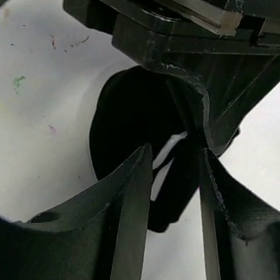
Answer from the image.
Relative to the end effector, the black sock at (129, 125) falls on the left.
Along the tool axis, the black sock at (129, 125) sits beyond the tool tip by 3.9 cm.
